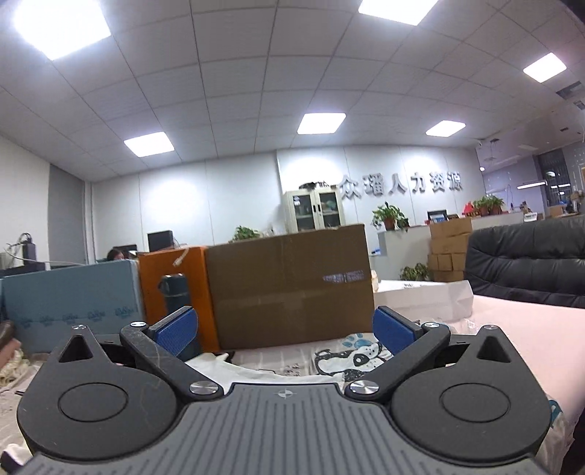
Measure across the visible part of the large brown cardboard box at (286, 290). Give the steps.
True size ≈ 41.4 cm
Endpoints: (213, 301), (370, 278)
Apparent size = √((370 - 213)² + (301 - 278)²) = 159 px
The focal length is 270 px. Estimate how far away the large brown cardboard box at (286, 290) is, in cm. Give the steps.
Distance from the camera = focal length × true size / apparent size = 270 × 41.4 / 159 = 70.3 cm
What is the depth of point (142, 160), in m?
3.625
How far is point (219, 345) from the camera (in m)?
0.686
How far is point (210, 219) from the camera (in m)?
4.116
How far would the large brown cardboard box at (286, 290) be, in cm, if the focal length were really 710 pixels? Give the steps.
Distance from the camera = focal length × true size / apparent size = 710 × 41.4 / 159 = 184.9 cm
